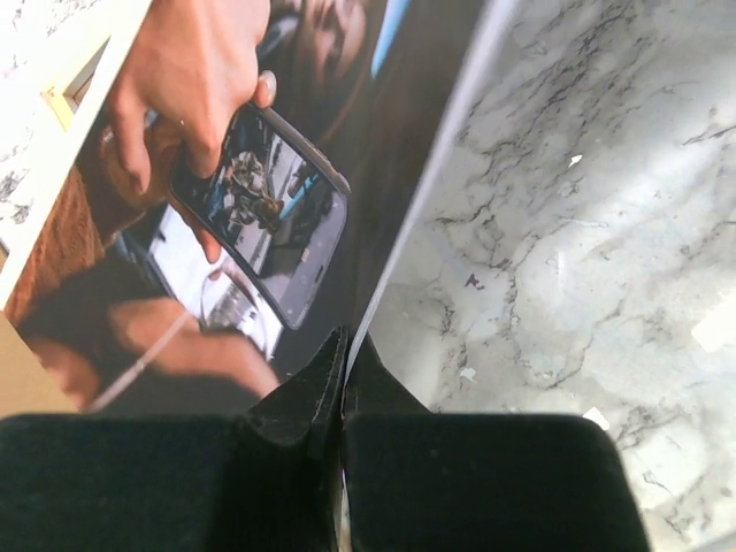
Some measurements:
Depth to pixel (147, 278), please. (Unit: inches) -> 10.8 inches.
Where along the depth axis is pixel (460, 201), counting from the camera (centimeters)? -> 22.7 centimeters.
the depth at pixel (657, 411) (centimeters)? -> 20.1 centimeters.
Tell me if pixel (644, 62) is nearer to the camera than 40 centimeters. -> Yes.
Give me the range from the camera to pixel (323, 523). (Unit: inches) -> 2.6 inches.
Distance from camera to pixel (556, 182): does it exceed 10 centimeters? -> Yes.
